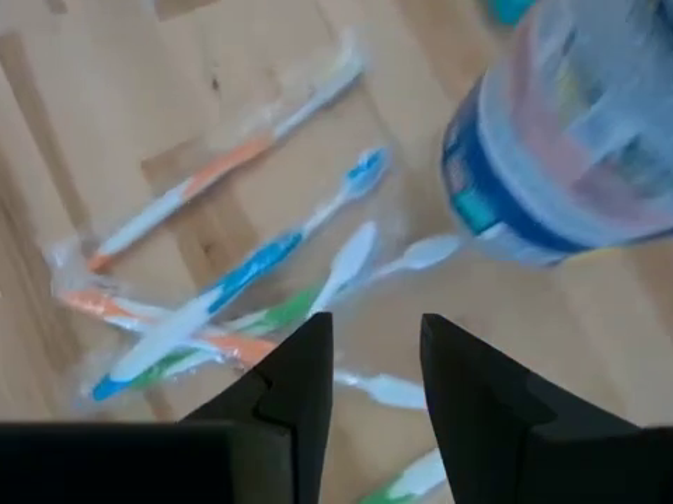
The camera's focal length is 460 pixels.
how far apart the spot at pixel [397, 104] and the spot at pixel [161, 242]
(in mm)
153
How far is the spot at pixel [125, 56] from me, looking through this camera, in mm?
253
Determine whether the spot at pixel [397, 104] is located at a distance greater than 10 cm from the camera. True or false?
True.
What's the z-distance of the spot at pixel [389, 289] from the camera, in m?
0.242
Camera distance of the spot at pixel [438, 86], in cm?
26.9
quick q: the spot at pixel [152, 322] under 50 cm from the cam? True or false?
True.
